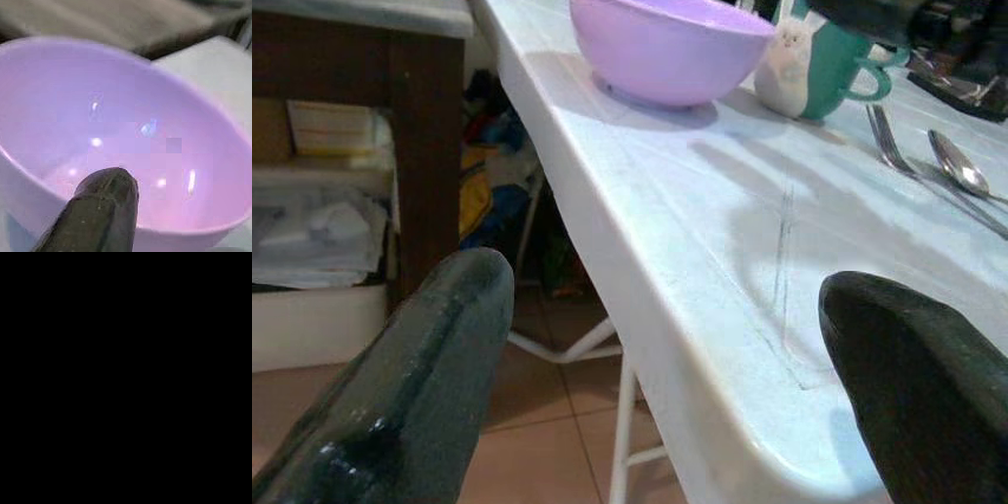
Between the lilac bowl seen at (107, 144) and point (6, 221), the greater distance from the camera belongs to the lilac bowl seen at (107, 144).
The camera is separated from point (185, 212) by 23.0 cm.
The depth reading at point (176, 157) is 25.1 cm.
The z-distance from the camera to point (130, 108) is 25.7 cm.
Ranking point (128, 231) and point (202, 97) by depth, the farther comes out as point (202, 97).
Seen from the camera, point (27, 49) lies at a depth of 21.3 cm.
